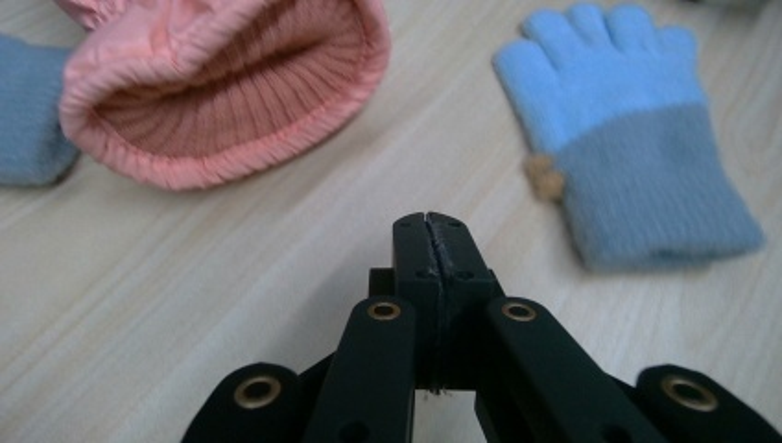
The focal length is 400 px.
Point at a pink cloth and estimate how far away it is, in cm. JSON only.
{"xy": [213, 83], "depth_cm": 12.5}
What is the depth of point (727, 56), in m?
0.189
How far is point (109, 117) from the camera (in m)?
0.110
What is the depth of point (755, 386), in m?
0.122
